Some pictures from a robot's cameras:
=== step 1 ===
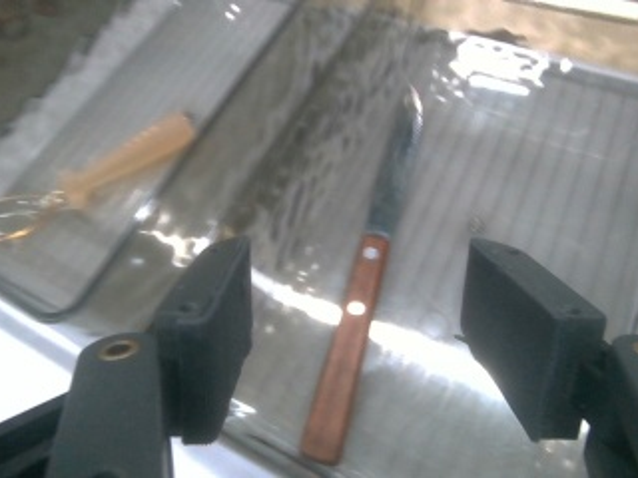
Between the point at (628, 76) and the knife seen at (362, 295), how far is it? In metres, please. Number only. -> 0.20
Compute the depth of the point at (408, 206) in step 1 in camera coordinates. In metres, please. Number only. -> 0.22
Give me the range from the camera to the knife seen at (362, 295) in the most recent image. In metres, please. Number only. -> 0.20
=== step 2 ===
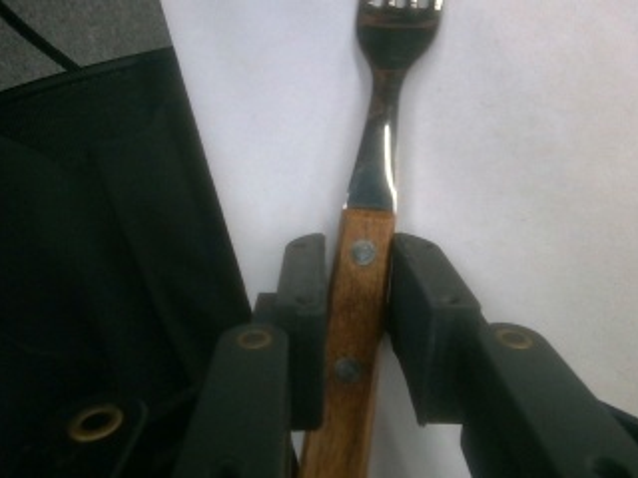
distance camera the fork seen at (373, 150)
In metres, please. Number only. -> 0.12
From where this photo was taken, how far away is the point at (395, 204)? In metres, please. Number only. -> 0.11
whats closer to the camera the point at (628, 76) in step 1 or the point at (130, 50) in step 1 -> point at (628, 76) in step 1
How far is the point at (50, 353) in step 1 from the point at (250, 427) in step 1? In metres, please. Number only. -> 0.11
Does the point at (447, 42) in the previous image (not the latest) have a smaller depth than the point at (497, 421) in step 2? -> No.
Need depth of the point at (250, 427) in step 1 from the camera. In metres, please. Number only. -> 0.18
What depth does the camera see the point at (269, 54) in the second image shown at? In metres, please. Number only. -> 0.13
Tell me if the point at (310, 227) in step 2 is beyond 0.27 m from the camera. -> No.
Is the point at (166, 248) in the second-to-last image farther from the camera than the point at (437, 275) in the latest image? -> Yes.
